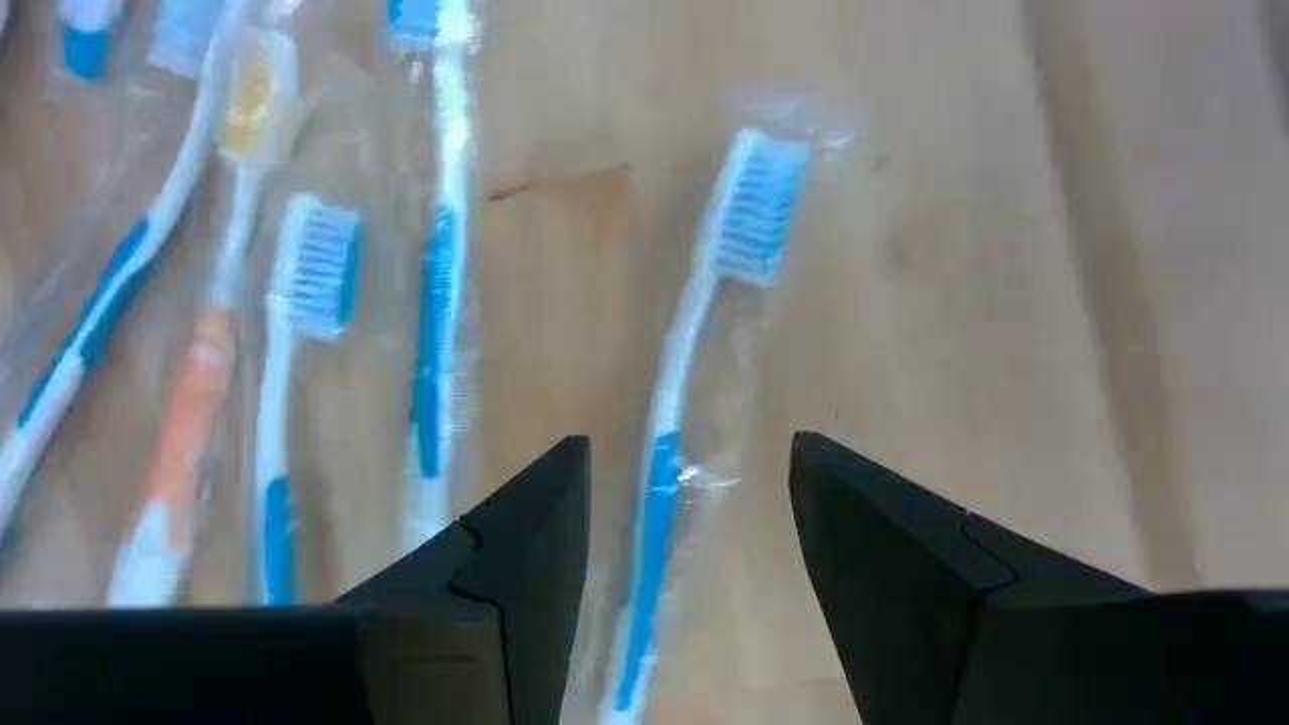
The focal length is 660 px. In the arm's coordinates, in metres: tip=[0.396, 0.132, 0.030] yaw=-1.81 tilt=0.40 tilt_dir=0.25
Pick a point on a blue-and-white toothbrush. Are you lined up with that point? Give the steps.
Blue-and-white toothbrush: at (55, 389)
Where the gripper would land: (722, 438)
Error right in the picture ≈ -0.164 m
Error up in the picture ≈ 0.009 m
Picture right, in the arm's axes = (cos(yaw), sin(yaw)) = (cos(-1.81), sin(-1.81)) = (-0.237, -0.972)
Picture up, in the arm's axes = (-sin(yaw), cos(yaw)) = (0.972, -0.237)
Move = error right * picture right + error up * picture up = -0.164 * (-0.237, -0.972) + 0.009 * (0.972, -0.237) = (0.048, 0.157) m
Goal = tip + move = (0.396, 0.132) + (0.048, 0.157) = (0.444, 0.289) m
Distance to move = sqrt(0.048^2 + 0.157^2) = 0.164 m
Lined up (within 0.02 m)? 0.164 >= 0.02, so no
